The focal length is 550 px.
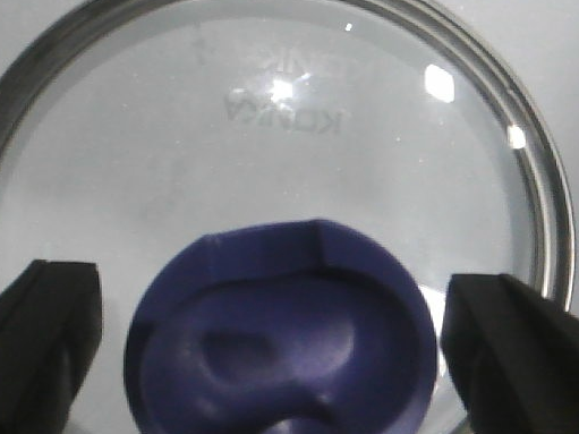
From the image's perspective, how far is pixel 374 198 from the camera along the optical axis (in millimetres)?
169

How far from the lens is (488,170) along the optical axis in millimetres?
168

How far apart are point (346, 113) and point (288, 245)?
63mm

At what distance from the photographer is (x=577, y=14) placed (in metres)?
0.160

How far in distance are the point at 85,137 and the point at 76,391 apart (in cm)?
8.6

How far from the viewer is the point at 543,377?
3.26 inches

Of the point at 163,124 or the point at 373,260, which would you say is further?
the point at 163,124

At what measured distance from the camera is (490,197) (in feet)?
0.558

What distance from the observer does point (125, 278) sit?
168 millimetres

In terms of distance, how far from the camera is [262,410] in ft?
0.402

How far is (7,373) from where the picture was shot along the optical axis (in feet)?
0.250

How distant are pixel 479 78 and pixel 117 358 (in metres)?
0.137

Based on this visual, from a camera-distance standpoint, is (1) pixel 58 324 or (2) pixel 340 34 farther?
(2) pixel 340 34

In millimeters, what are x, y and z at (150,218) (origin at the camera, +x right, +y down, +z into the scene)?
(-42, 0, 165)

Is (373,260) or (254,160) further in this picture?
(254,160)

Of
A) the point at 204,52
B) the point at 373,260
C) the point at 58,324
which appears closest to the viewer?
the point at 58,324

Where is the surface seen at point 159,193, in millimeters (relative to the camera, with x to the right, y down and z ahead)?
(-39, -7, 164)

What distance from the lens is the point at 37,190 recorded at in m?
0.161

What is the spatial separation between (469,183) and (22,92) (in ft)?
0.434

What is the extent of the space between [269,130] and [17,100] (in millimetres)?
71

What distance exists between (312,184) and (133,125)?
5.5cm

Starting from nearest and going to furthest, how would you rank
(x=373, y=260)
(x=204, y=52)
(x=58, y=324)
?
(x=58, y=324)
(x=373, y=260)
(x=204, y=52)

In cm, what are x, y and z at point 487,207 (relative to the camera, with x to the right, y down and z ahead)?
(6.0, -0.3, 17.1)
